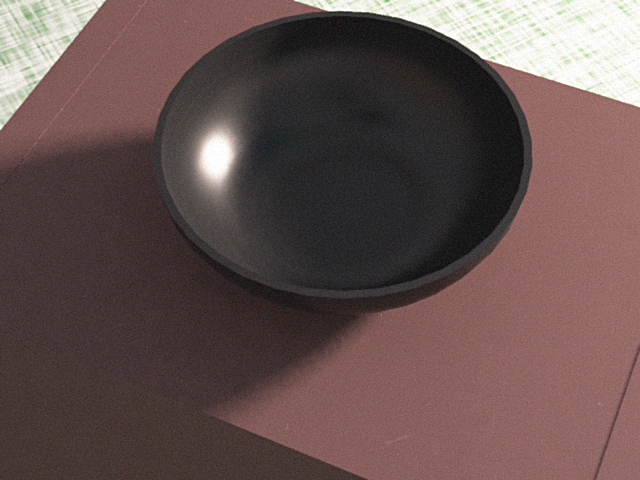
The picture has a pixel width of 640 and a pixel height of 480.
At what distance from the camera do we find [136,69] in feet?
1.715

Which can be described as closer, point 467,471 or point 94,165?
point 467,471

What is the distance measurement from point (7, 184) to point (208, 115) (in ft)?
0.283

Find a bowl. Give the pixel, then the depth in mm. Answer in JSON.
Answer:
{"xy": [342, 161], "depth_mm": 486}

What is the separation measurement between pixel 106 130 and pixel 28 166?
35 mm

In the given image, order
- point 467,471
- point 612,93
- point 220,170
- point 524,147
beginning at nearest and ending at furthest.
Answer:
point 467,471, point 524,147, point 220,170, point 612,93

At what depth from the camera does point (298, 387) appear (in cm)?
42.9

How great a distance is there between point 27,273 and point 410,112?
0.164 m

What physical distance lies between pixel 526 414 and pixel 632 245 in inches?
3.45

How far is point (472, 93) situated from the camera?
47.3cm

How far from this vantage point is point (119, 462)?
1.626ft

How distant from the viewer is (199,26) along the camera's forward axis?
1.767 ft

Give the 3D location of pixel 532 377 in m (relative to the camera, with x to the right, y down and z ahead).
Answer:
(0.076, 0.049, 0.431)

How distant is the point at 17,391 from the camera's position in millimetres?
484

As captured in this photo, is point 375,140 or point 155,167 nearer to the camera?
point 155,167

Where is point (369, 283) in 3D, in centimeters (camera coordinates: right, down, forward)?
(1.8, 1.6, 45.0)

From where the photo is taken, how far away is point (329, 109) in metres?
0.495

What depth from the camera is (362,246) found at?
461 mm
